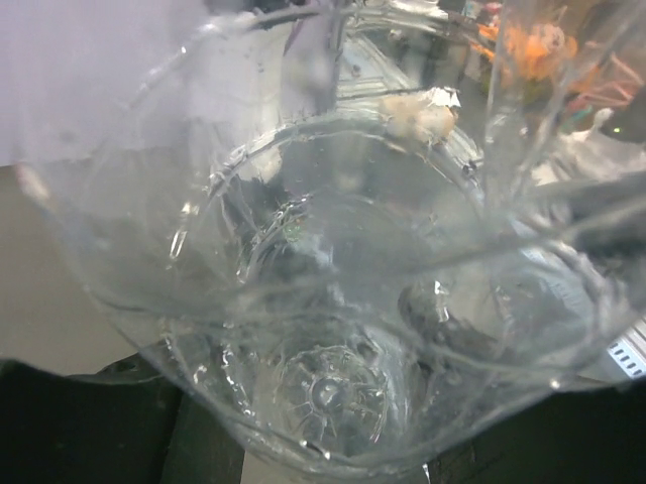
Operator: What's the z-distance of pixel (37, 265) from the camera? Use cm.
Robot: approximately 54.7 cm
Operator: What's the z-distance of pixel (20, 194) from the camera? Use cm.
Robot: approximately 62.2 cm
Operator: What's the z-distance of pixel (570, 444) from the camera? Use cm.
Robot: approximately 4.5 cm
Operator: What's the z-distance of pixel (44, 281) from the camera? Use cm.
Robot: approximately 53.3 cm
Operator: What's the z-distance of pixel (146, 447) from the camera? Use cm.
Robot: approximately 5.9 cm
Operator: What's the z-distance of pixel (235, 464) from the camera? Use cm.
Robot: approximately 10.2 cm
